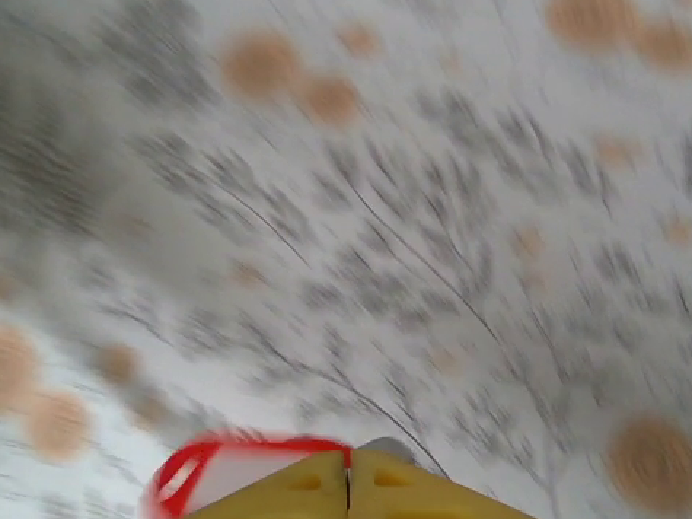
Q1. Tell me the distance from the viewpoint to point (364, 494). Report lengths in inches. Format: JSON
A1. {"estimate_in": 3}

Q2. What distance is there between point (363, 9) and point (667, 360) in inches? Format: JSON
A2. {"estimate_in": 9}

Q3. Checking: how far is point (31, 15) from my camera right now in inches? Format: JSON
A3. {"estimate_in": 12}

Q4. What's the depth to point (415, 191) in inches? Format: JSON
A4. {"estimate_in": 11}

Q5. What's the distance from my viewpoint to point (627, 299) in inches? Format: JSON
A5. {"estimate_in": 10}

